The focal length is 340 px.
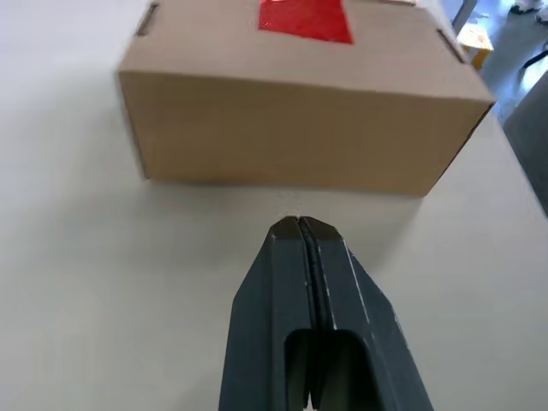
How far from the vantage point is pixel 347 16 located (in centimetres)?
17.8

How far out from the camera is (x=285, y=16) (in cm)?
16.8

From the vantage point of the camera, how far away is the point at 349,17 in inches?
6.98

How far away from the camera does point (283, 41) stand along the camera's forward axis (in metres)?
0.151

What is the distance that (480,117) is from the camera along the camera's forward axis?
149mm

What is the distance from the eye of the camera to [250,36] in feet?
0.492

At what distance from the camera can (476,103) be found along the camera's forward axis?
0.142 meters
